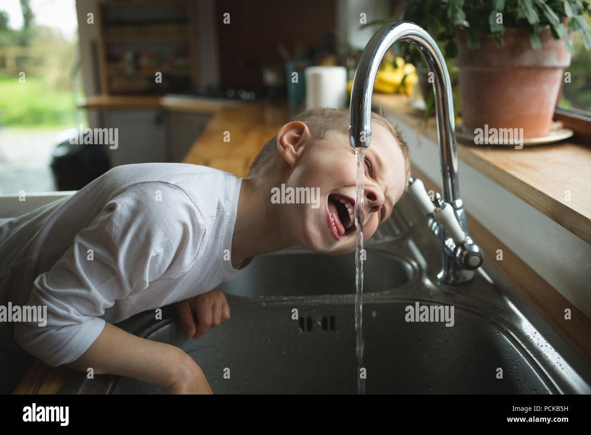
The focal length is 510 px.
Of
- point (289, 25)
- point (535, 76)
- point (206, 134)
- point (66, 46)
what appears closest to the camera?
point (535, 76)

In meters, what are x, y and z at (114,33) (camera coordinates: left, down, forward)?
(1.62, -1.64, 4.59)

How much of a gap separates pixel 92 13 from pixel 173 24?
0.68m

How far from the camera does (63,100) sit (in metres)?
7.31

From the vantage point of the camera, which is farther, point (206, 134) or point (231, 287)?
point (206, 134)

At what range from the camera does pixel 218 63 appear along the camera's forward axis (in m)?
4.64

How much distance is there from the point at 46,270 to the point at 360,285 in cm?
44

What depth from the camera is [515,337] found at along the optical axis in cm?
67

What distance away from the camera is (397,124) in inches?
33.2

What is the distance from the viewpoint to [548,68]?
97 cm

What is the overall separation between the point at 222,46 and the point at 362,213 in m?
4.26

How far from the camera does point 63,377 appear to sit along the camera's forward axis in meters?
0.60

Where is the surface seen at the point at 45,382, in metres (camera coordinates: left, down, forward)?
(0.29, 0.19, 0.59)

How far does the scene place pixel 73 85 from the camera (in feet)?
17.3

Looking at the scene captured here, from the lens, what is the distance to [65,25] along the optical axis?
6.50 metres

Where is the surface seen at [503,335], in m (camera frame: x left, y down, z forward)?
(-0.28, 0.16, 0.69)

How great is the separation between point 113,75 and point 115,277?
15.0 ft

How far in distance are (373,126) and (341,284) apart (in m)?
0.48

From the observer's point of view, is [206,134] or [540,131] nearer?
[540,131]

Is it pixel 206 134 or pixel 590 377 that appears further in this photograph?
pixel 206 134

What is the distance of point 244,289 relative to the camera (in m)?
1.06

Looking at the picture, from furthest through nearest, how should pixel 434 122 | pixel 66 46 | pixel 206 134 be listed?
1. pixel 66 46
2. pixel 206 134
3. pixel 434 122

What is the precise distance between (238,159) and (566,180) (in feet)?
3.00
